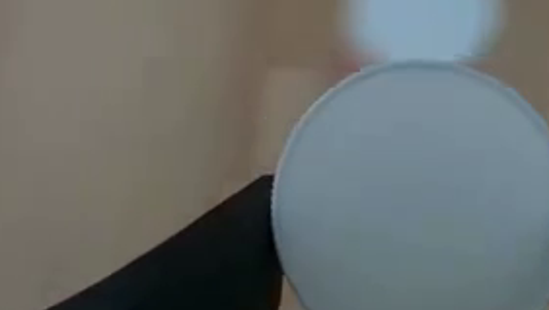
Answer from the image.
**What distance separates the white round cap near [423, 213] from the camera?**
3.5 inches

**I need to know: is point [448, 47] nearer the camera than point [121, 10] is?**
Yes

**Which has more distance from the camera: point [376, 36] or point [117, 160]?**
Point [117, 160]

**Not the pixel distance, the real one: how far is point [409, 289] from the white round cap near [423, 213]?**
0.4 inches

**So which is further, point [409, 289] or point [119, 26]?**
Point [119, 26]

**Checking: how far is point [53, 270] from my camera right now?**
9.2 inches

